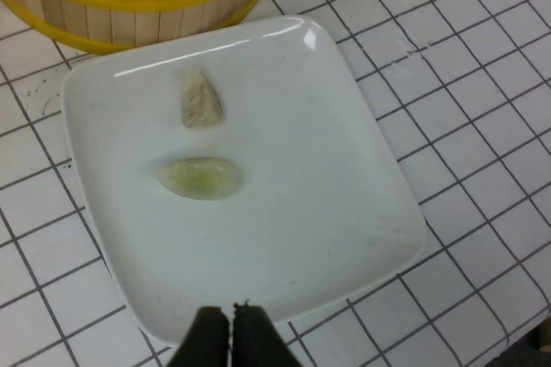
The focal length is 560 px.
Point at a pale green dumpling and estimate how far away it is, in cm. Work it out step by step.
Position in the image: (200, 179)
Endpoints: (158, 179), (237, 179)
Apparent span = 237 - 158 = 79 px
Real span: about 5.9 cm
Distance = focal length * real span / apparent span = 560 * 5.9 / 79 = 41.8 cm
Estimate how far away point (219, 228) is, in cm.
40.8
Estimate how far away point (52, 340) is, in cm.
37.2
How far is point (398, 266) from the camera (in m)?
0.408
